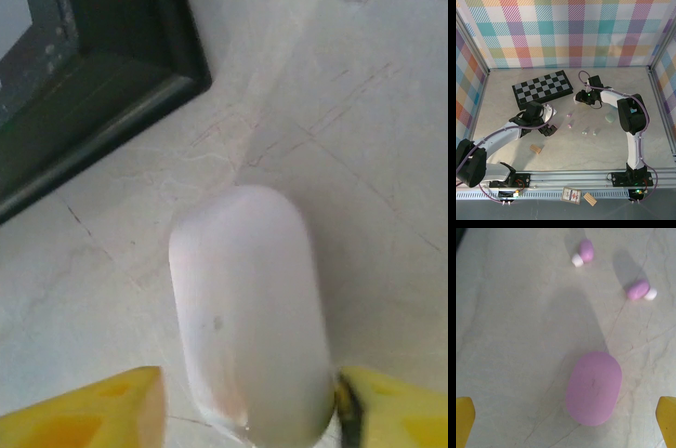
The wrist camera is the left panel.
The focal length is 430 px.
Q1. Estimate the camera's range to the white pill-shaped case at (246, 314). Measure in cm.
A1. 8.9

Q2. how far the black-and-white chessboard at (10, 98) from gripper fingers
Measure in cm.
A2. 9.3

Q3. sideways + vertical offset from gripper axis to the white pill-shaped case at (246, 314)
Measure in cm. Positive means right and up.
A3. [-0.1, +1.7]

